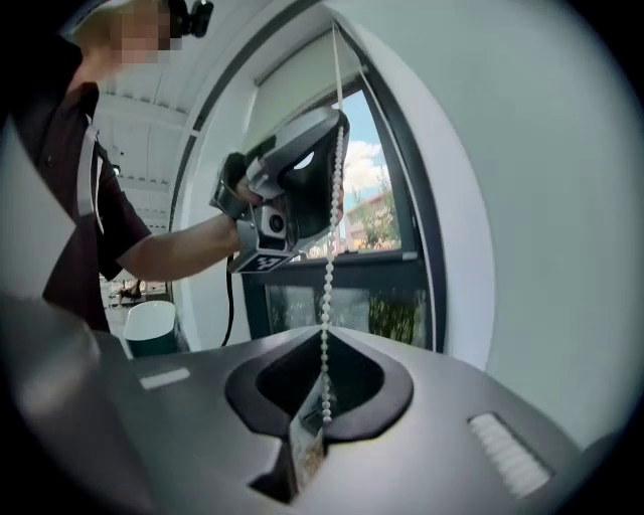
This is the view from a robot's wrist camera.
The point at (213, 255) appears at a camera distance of 0.19 meters.
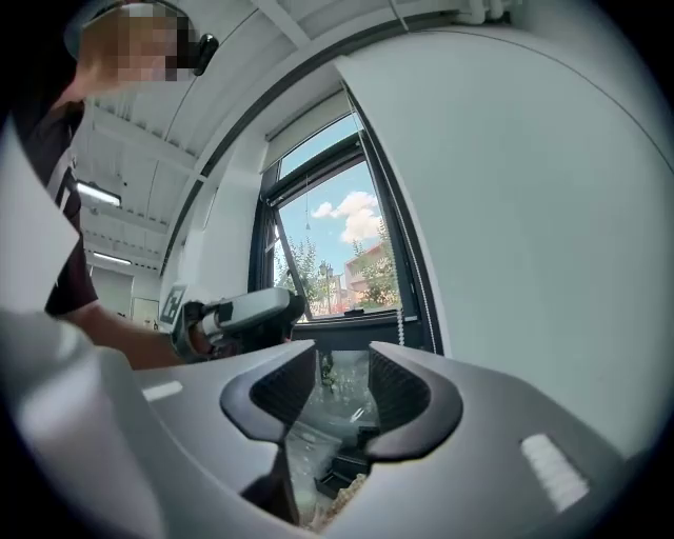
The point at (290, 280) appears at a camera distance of 0.89 meters.
